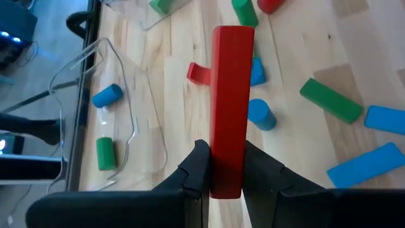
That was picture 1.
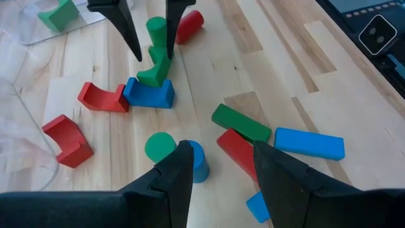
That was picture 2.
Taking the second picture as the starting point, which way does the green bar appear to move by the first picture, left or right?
right

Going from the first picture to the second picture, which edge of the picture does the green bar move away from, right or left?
right

